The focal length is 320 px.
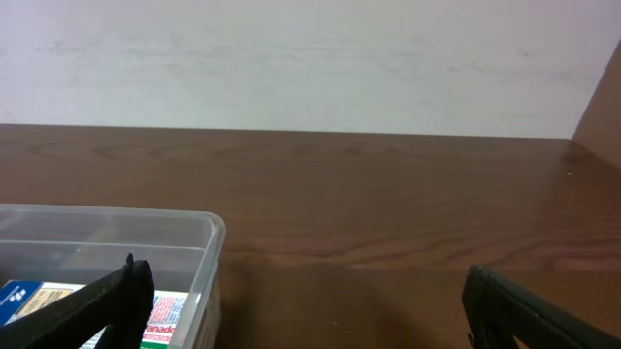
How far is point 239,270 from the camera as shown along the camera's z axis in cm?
31.8

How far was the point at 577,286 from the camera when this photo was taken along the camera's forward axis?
31.4cm

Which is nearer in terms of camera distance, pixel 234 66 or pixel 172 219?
pixel 172 219

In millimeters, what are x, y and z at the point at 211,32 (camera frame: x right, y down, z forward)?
(-158, -231, 512)

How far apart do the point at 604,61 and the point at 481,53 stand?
0.221 meters

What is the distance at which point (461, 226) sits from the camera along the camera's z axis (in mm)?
389

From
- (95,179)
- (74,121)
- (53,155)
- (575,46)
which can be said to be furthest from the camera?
(74,121)

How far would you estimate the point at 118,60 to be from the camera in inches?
21.01

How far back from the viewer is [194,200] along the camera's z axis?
418 millimetres

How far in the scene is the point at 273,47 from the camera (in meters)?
0.525

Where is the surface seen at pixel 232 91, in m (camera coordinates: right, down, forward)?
(-0.135, -0.146, 0.563)

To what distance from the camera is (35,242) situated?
0.253 metres

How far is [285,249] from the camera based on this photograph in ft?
1.135

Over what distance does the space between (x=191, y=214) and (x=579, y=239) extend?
43.9 cm

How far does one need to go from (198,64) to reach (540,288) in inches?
22.21

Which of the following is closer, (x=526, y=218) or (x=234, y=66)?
(x=526, y=218)

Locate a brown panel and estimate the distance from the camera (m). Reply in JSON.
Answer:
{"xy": [601, 97], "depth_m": 0.566}

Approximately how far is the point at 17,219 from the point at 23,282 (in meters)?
0.058
